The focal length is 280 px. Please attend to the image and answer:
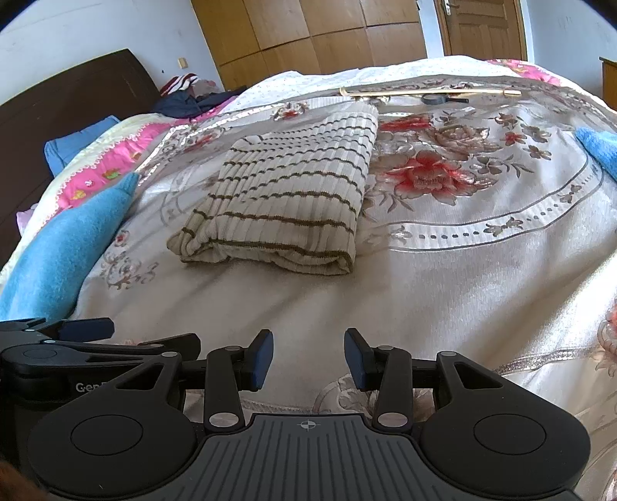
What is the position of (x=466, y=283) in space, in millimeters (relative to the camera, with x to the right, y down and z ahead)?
(114, 13, 186)

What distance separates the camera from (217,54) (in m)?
1.833

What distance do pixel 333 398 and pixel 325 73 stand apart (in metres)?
2.317

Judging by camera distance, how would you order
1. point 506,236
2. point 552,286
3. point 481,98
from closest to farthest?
point 552,286
point 506,236
point 481,98

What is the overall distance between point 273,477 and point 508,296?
19.5 cm

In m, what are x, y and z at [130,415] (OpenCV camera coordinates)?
(-0.041, 0.035, 0.050)

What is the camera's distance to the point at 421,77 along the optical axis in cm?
67.7

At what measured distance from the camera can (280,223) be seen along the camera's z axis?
23.3cm

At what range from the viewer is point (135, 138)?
795 mm

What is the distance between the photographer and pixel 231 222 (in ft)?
0.788

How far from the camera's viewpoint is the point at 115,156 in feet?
2.394

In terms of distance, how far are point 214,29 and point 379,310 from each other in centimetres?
257.6

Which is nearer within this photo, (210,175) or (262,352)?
(262,352)

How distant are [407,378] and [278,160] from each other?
273mm

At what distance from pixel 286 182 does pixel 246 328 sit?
0.135 metres

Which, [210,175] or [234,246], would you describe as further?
[210,175]

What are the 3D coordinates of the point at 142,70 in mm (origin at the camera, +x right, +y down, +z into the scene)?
(-912, -1064, 1104)

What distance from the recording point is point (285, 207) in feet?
0.780

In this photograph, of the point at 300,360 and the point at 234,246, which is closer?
the point at 300,360

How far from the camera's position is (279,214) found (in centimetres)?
23.7

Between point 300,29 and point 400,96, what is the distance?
5.704ft

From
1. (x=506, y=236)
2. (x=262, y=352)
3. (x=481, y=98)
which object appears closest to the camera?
(x=262, y=352)

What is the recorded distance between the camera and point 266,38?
5.592ft
